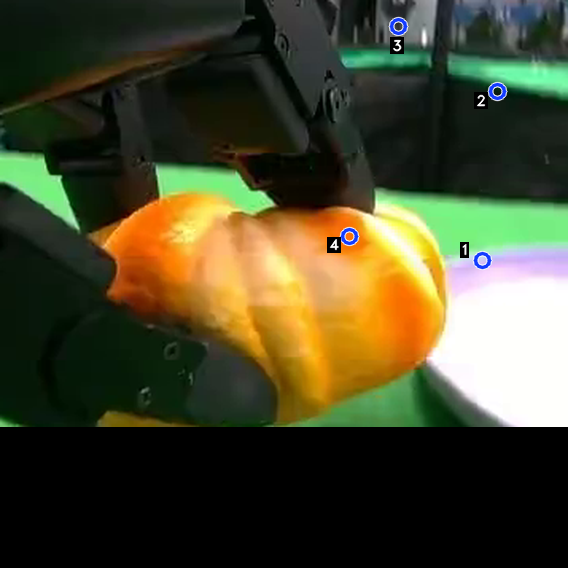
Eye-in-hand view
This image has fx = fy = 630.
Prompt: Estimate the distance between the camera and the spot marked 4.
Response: 0.140 m.

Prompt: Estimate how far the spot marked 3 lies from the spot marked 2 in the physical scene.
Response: 0.784 m.

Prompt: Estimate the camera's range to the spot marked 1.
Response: 0.293 m.

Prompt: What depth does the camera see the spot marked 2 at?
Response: 0.931 m.

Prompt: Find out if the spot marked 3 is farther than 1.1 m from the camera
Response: Yes.

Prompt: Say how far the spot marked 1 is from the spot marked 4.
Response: 0.172 m.

